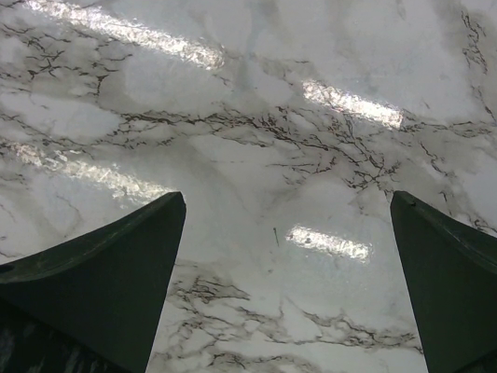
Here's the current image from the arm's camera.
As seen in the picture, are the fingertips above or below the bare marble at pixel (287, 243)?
Above
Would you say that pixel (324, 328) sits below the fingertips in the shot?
Yes
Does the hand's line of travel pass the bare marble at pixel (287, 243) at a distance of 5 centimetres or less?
No
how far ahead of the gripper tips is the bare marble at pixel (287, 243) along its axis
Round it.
3 centimetres
